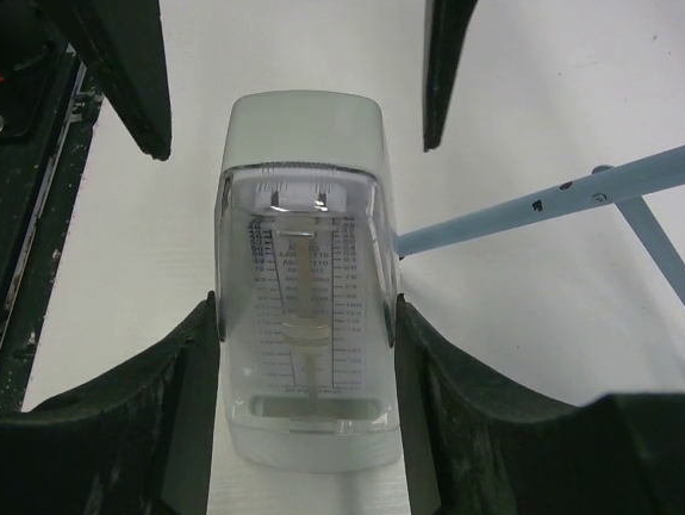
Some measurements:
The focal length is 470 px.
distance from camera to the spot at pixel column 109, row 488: 6.4 cm
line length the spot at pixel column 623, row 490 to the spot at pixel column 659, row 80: 48.1 cm
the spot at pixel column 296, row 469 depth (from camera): 25.3 cm
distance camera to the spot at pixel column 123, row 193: 34.1 cm
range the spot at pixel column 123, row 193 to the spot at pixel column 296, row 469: 23.0 cm
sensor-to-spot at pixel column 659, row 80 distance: 40.9 cm
